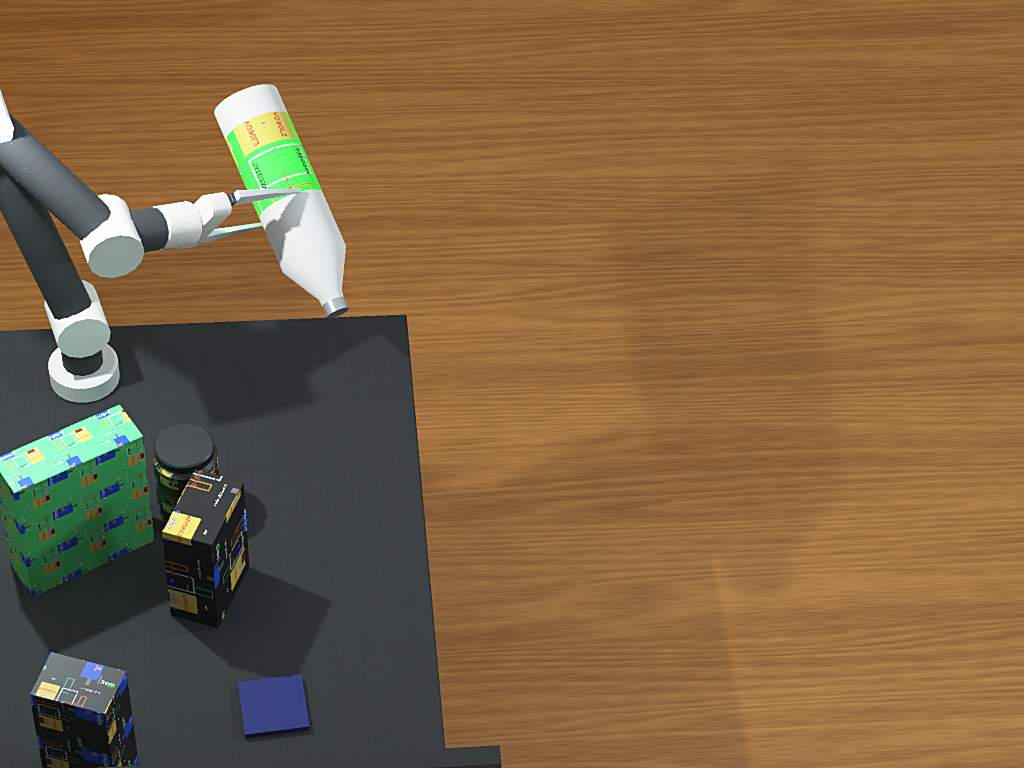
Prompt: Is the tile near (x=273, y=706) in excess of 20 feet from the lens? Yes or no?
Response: no

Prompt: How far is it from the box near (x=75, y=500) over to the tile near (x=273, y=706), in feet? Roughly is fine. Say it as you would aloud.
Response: one foot

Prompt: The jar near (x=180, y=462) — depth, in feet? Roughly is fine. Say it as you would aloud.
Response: ten feet

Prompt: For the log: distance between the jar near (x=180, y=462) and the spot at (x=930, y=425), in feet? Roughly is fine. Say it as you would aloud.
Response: five feet

